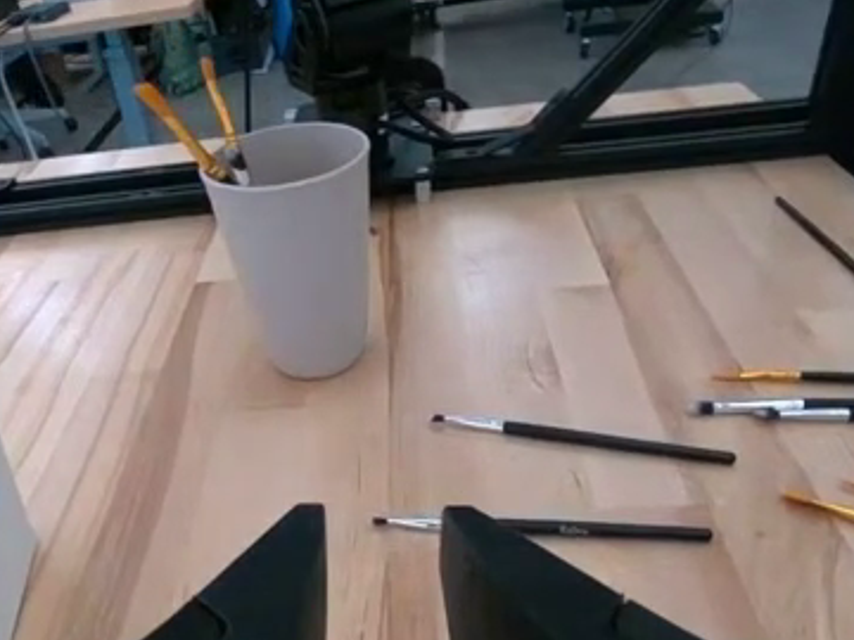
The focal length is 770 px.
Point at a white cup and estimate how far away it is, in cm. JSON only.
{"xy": [300, 240], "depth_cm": 36.5}
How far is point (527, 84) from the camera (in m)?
3.240
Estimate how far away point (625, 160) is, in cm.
59.2
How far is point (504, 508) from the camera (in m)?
0.344
